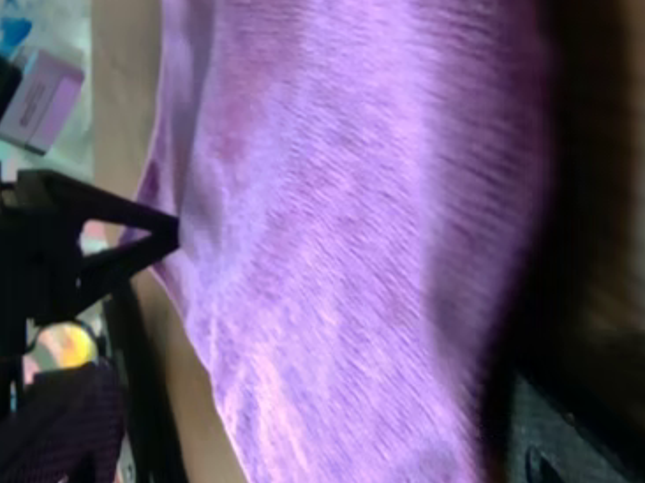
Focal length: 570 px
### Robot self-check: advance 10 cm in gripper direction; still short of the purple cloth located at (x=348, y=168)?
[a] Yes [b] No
b

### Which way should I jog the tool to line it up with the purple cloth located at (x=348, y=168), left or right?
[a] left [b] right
b

